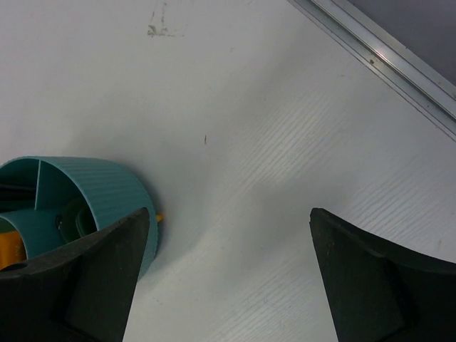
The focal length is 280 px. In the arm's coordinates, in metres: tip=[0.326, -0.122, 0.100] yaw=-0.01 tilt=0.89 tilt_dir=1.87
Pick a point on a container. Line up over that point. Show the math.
Container: at (107, 193)
Spot straight below the gripper: (272, 197)
Offset right in the image ≈ -0.120 m
Offset up in the image ≈ 0.007 m
Image right, in the arm's axes = (cos(yaw), sin(yaw)) = (cos(-0.01), sin(-0.01)) = (1.000, -0.010)
Image up, in the arm's axes = (-sin(yaw), cos(yaw)) = (0.010, 1.000)
Move = offset right × image right + offset up × image up = -0.120 × (1.000, -0.010) + 0.007 × (0.010, 1.000) = (-0.120, 0.008) m
Goal = tip + move = (0.326, -0.122) + (-0.120, 0.008) = (0.206, -0.114) m
Distance to move = √((-0.120)² + 0.008²) = 0.120 m
Already lined up (within 0.02 m)? 0.120 ≥ 0.02, so no
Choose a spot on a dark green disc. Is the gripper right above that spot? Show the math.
Dark green disc: at (73, 216)
Spot straight below the gripper: (272, 197)
Offset right in the image ≈ -0.157 m
Offset up in the image ≈ -0.014 m
Image right, in the arm's axes = (cos(yaw), sin(yaw)) = (cos(-0.01), sin(-0.01)) = (1.000, -0.010)
Image up, in the arm's axes = (-sin(yaw), cos(yaw)) = (0.010, 1.000)
Move = offset right × image right + offset up × image up = -0.157 × (1.000, -0.010) + (-0.014) × (0.010, 1.000) = (-0.157, -0.012) m
Goal = tip + move = (0.326, -0.122) + (-0.157, -0.012) = (0.169, -0.134) m
Distance to move = √((-0.157)² + (-0.012)²) = 0.157 m
Lined up (within 0.02 m)? 0.157 ≥ 0.02, so no
